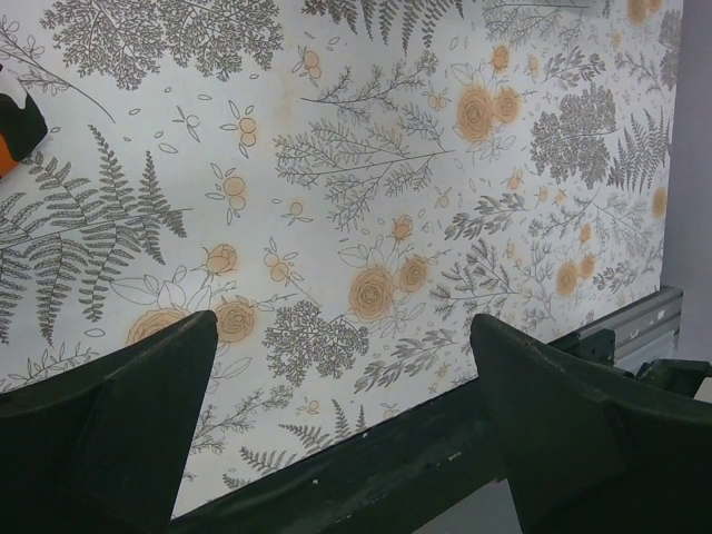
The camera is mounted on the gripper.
<question>What distance is the surface at 445,63 from the camera at?</question>
<answer>Around 33.2 centimetres.</answer>
<question>If I'm looking through this camera, how far away is the surface at 189,193?</question>
<answer>Roughly 24.5 centimetres.</answer>
<question>Compare the depth of the surface at 407,118 and the surface at 634,505. Which is farther?</question>
<answer>Farther: the surface at 407,118</answer>
<question>Based on this photo, what's the distance between the surface at 634,505 and the surface at 567,323?</question>
<answer>The distance is about 46.1 centimetres.</answer>
<question>Which of the surface at 282,87 and the surface at 345,508 is at the greater distance from the camera?</question>
<answer>Farther: the surface at 345,508</answer>
<question>How distant is the surface at 445,63 from the surface at 407,118?</question>
<answer>That's roughly 5.7 centimetres.</answer>
